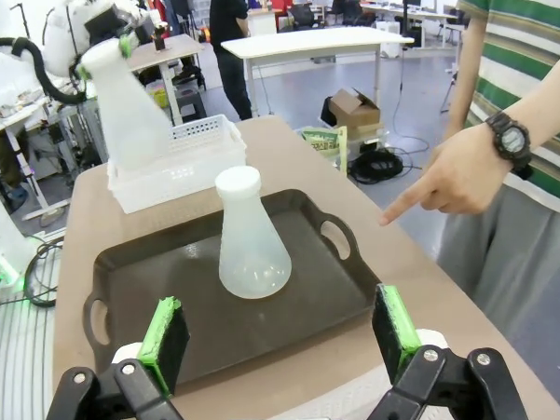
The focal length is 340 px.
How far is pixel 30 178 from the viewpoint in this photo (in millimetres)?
2007

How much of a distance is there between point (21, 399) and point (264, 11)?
5.75m

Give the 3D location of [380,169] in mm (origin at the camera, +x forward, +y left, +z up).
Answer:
(2258, -697, 281)

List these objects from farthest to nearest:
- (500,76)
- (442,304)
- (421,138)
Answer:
(421,138), (500,76), (442,304)

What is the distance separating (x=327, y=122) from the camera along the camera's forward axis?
250.3cm

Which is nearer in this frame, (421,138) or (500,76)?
(500,76)

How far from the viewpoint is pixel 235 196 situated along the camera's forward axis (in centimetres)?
36.4

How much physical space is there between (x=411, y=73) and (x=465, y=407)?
16.462 ft

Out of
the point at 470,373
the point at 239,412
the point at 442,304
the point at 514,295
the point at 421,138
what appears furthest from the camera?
the point at 421,138

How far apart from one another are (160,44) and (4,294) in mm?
2368

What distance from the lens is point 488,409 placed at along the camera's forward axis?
65 mm

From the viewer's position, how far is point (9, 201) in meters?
2.35

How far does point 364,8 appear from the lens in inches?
242.15

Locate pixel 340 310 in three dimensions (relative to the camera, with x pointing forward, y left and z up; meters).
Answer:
(0.428, -0.081, -0.133)

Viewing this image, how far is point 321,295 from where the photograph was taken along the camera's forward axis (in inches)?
17.77

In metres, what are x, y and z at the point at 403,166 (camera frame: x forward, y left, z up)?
(2.395, -0.927, 0.332)

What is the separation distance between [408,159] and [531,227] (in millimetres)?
2049

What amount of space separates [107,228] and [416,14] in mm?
6782

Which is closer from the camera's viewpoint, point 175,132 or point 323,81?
point 175,132

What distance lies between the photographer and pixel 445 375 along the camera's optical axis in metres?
0.08

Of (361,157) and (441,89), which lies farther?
(441,89)

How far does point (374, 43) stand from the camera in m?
1.92

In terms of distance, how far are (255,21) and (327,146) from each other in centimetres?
374.5
